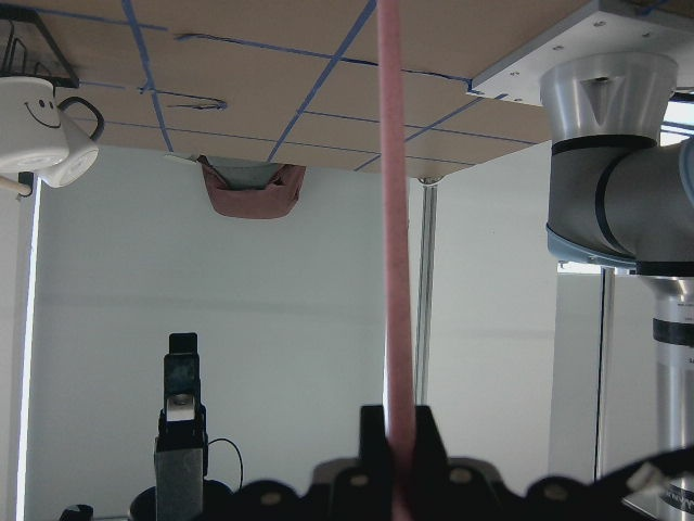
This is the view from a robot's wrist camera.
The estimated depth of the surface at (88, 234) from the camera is 2.34 metres.
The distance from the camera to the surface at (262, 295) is 2.51 metres.
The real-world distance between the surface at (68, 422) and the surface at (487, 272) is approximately 2.22 metres.
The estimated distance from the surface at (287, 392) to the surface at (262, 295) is 0.50 metres.
